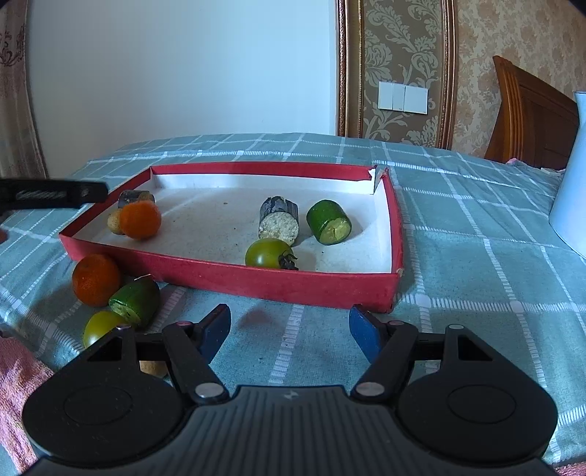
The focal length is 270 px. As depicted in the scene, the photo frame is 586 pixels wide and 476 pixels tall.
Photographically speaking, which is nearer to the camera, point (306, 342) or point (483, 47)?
point (306, 342)

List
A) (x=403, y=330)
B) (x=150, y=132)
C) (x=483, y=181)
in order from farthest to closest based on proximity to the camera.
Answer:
1. (x=150, y=132)
2. (x=483, y=181)
3. (x=403, y=330)

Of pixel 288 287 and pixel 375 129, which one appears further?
pixel 375 129

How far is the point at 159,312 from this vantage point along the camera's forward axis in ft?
0.57

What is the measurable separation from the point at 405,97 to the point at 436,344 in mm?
849

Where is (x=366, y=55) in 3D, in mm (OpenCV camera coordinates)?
(222, -548, 633)

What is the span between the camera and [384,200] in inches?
10.47

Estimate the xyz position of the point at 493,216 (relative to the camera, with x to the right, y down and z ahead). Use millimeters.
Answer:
(259, -35, 278)

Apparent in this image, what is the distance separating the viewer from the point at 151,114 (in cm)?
77.3

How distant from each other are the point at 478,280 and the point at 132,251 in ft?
0.91

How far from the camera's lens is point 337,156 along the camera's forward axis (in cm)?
44.9

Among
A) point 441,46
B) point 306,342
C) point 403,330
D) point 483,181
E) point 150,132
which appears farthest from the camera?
point 150,132

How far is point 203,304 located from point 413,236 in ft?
0.65

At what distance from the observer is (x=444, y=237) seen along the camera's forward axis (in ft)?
0.80

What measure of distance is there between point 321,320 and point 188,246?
14.0 cm

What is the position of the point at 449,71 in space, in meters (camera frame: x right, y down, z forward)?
(0.517, -0.563, 0.646)

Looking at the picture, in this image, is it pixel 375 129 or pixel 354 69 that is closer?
pixel 354 69

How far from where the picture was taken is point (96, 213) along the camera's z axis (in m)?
0.26

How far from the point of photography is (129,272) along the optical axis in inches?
7.86

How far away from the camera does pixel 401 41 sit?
603 millimetres

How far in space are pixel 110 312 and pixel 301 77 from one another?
2.763 feet

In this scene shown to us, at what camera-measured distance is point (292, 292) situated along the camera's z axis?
17.1 cm

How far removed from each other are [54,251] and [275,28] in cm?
82.5
